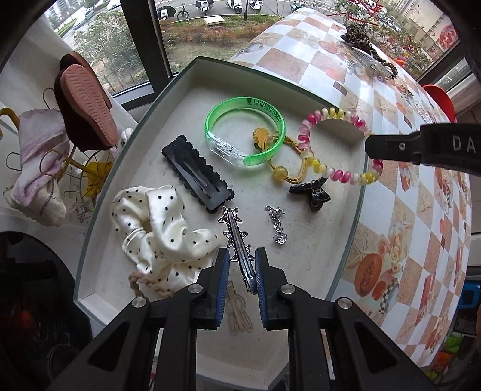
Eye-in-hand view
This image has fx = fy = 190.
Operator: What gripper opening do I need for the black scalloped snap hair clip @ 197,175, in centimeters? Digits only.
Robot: 2.8
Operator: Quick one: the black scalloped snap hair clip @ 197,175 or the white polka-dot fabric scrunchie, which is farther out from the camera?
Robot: black scalloped snap hair clip
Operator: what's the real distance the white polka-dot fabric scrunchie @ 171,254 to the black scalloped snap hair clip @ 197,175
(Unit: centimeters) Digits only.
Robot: 7.7
